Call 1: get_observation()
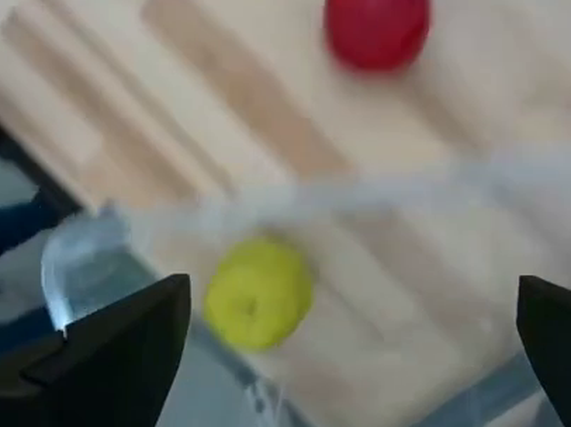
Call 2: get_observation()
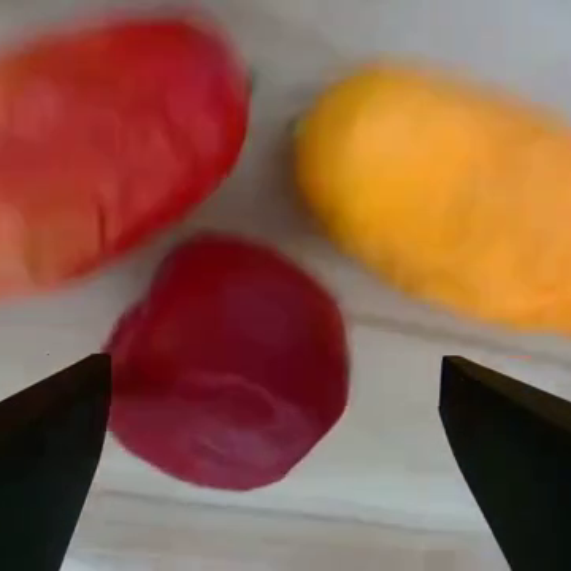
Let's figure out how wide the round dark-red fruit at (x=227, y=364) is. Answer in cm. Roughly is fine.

Roughly 5 centimetres.

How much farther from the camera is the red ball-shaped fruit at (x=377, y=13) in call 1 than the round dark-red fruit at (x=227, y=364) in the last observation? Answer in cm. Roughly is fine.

13 centimetres.

